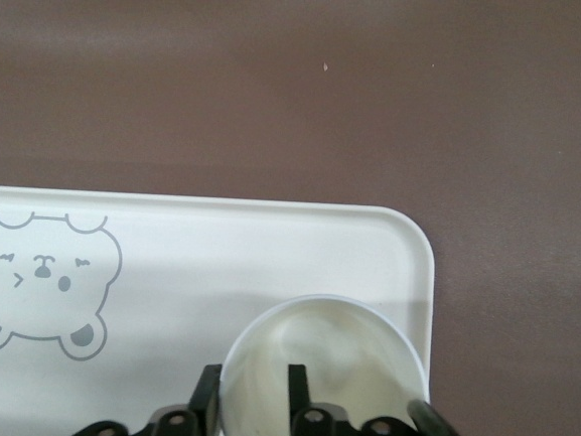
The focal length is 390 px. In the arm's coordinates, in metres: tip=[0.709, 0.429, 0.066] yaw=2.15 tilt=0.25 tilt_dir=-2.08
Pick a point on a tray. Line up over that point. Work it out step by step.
Tray: pixel (99, 299)
Going straight down, the gripper lands at: (253, 385)
Gap right in the picture ≈ -0.106 m
Gap up in the picture ≈ 0.035 m
Picture right, in the arm's axes = (cos(yaw), sin(yaw)) = (cos(2.15), sin(2.15)) = (-0.547, 0.837)
Picture up, in the arm's axes = (-sin(yaw), cos(yaw)) = (-0.837, -0.547)
Move = gap right × picture right + gap up × picture up = -0.106 × (-0.547, 0.837) + 0.035 × (-0.837, -0.547) = (0.029, -0.108) m
Goal = tip + move = (0.709, 0.429) + (0.029, -0.108) = (0.738, 0.321) m
Distance to move = √(0.029² + (-0.108)²) = 0.112 m
Lined up already (within 0.02 m)? 0.112 ≥ 0.02, so no
